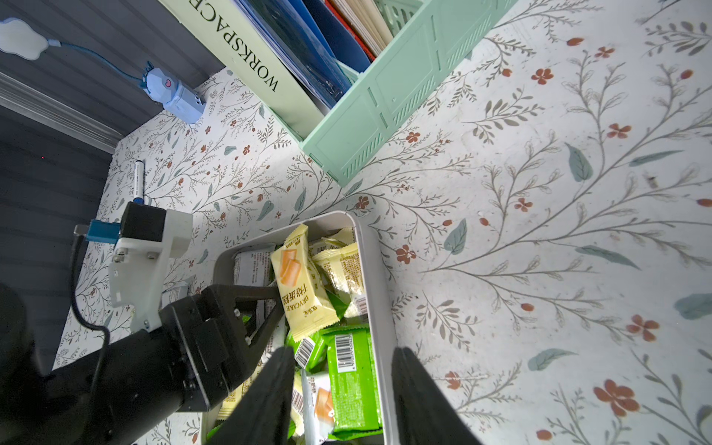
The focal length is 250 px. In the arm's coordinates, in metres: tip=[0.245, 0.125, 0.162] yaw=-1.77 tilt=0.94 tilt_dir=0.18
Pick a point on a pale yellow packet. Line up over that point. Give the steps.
Pale yellow packet: at (310, 312)
Going straight down, the gripper lands at: (425, 340)
Offset right in the picture ≈ -0.081 m
Offset up in the picture ≈ 0.021 m
Picture right, in the arm's axes = (cos(yaw), sin(yaw)) = (cos(-1.77), sin(-1.77)) = (-0.198, -0.980)
Picture up, in the arm's axes = (-sin(yaw), cos(yaw)) = (0.980, -0.198)
Move = offset right × picture right + offset up × picture up = -0.081 × (-0.198, -0.980) + 0.021 × (0.980, -0.198) = (0.037, 0.075) m
Goal = tip + move = (0.245, 0.125) + (0.037, 0.075) = (0.282, 0.200) m
Distance to move = √(0.037² + 0.075²) = 0.084 m
Lined up before moving (within 0.02 m)? 0.084 ≥ 0.02, so no
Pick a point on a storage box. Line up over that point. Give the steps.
Storage box: at (325, 224)
Going straight down, the gripper lands at: (425, 340)
Offset right in the picture ≈ -0.081 m
Offset up in the picture ≈ 0.102 m
Picture right, in the arm's axes = (cos(yaw), sin(yaw)) = (cos(-1.77), sin(-1.77)) = (-0.198, -0.980)
Picture up, in the arm's axes = (-sin(yaw), cos(yaw)) = (0.980, -0.198)
Move = offset right × picture right + offset up × picture up = -0.081 × (-0.198, -0.980) + 0.102 × (0.980, -0.198) = (0.116, 0.059) m
Goal = tip + move = (0.245, 0.125) + (0.116, 0.059) = (0.361, 0.184) m
Distance to move = √(0.116² + 0.059²) = 0.130 m
Lined up before moving (within 0.02 m)? 0.130 ≥ 0.02, so no
